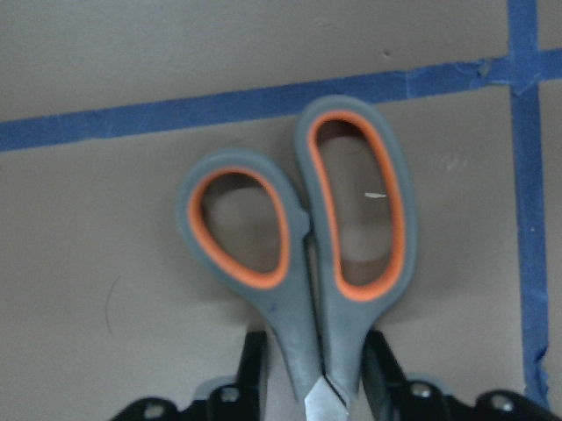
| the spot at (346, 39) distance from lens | 13.3cm. |
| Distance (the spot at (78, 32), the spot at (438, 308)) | 15.5cm. |
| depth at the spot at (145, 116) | 13.6cm. |
